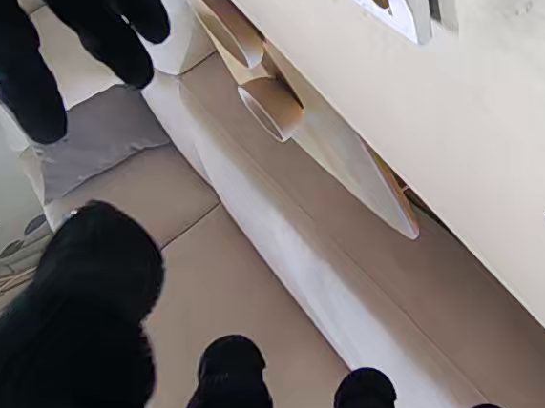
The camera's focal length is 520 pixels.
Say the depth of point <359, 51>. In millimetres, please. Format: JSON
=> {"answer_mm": 423}
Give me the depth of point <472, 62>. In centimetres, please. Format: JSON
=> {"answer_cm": 26.3}
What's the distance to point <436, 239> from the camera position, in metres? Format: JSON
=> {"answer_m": 0.583}
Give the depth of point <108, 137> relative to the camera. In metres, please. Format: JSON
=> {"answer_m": 0.854}
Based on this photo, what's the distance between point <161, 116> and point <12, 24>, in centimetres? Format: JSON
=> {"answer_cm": 64.0}
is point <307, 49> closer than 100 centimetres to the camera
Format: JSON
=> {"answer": true}
